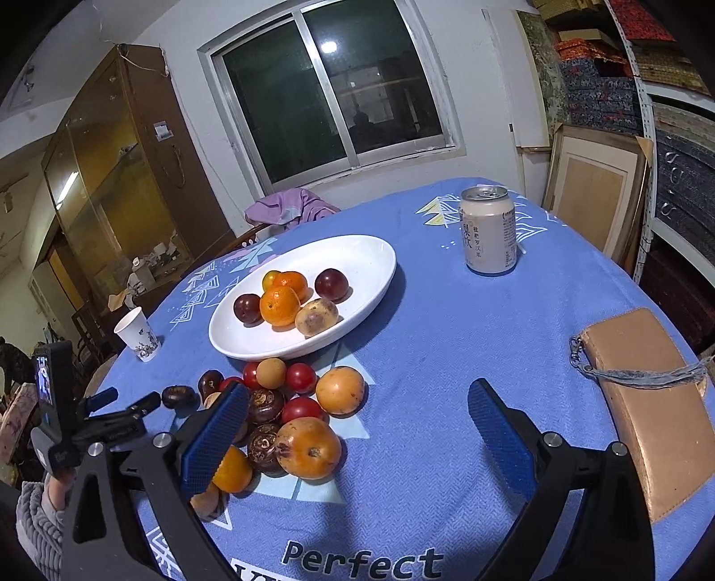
Question: What's farther from the viewpoint: the spot at pixel column 335, row 129 or the spot at pixel column 384, row 216?
Answer: The farther one is the spot at pixel column 335, row 129.

Question: Where along the depth axis is the spot at pixel column 176, row 240, counting from the camera, in cm? A rough figure will do.
Answer: The spot at pixel column 176, row 240 sits about 114 cm away.

Question: Tell me the distance from the viewpoint to the spot at pixel column 189, row 109. (in cm) A rough figure will do.
Answer: Maybe 104 cm.

Question: farther from camera: the spot at pixel column 377, row 532 or the spot at pixel column 174, row 138?
Answer: The spot at pixel column 174, row 138, it's more distant.

Question: What is the distance between the camera and the spot at pixel column 219, row 516, in cm? A rough figure will do.
Answer: It's roughly 15 cm from the lens.

Question: How far is the spot at pixel column 176, row 240 from the spot at pixel column 335, row 129, in cm? A rough figure will do.
Answer: My estimate is 102 cm.

